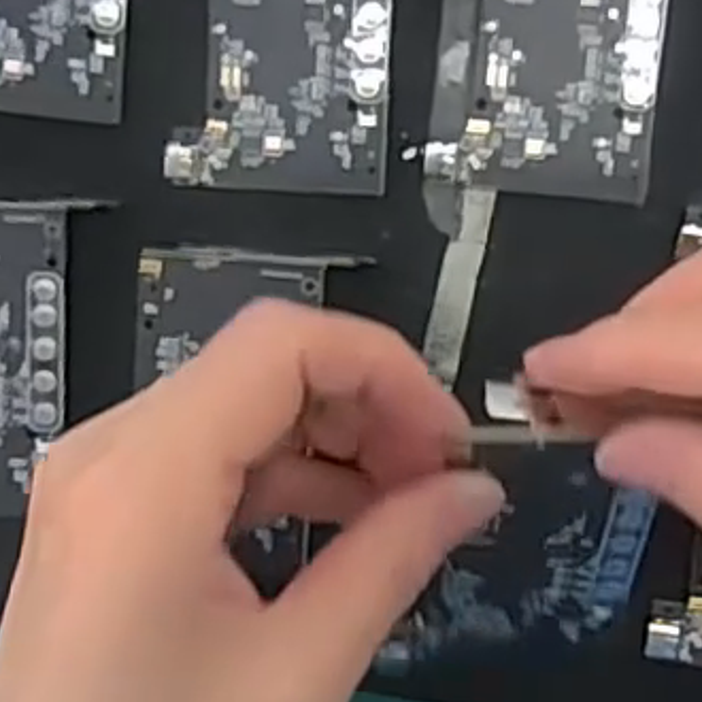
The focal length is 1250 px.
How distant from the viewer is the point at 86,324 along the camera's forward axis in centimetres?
34.6

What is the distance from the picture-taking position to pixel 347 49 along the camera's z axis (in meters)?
0.328

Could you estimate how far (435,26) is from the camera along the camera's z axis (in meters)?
0.331

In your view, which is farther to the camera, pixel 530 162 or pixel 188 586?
pixel 530 162

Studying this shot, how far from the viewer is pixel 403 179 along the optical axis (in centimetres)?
33.5

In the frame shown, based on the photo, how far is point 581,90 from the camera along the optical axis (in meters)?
0.320

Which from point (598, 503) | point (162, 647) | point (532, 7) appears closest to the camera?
point (162, 647)

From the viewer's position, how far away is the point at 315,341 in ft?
0.772

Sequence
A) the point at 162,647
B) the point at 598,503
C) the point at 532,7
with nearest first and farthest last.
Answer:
the point at 162,647 → the point at 598,503 → the point at 532,7

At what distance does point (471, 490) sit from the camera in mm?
253

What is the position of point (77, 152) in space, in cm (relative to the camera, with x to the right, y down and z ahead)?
(-7.5, -5.5, 34.7)

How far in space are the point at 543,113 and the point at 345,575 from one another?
5.54 inches

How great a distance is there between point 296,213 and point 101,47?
0.070 m

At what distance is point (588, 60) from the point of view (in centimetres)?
31.8

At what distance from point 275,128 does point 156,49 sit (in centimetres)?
4.0

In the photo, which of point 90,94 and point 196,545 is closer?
point 196,545

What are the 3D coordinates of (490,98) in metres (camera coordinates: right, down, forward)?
(0.037, -0.066, 0.323)

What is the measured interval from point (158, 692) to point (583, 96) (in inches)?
7.28

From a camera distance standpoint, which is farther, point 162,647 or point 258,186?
point 258,186

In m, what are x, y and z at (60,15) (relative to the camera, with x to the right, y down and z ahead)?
(-0.079, -0.091, 0.341)

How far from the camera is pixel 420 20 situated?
33.0 centimetres

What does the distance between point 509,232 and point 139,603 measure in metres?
0.157

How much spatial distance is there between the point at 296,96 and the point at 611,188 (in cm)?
8.7
